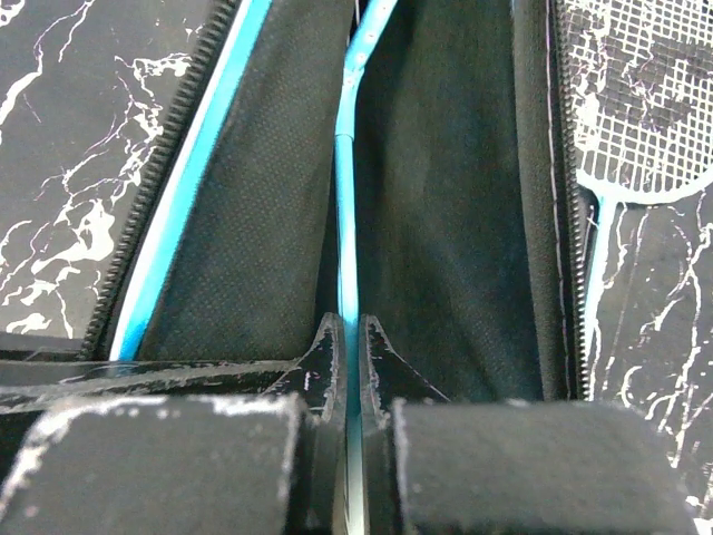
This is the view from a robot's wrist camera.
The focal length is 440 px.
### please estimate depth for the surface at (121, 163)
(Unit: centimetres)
The surface at (121, 163) sits about 28.7 centimetres away.

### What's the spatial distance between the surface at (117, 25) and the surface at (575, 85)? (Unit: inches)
About 13.4 inches apart.

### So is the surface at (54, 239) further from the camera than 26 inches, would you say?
No

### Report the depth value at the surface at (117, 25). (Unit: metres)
I'd say 0.305 metres.

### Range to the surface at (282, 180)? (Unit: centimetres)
It's roughly 12.2 centimetres from the lens.

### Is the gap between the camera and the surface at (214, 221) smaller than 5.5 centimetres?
No

